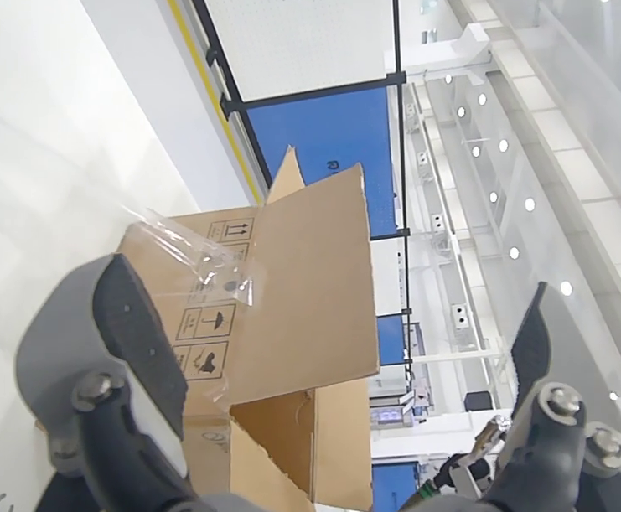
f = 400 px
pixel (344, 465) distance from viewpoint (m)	0.58
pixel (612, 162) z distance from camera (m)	5.15
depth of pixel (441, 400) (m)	6.34
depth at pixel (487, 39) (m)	6.27
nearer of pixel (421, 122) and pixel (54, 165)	pixel (54, 165)
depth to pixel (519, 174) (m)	6.47
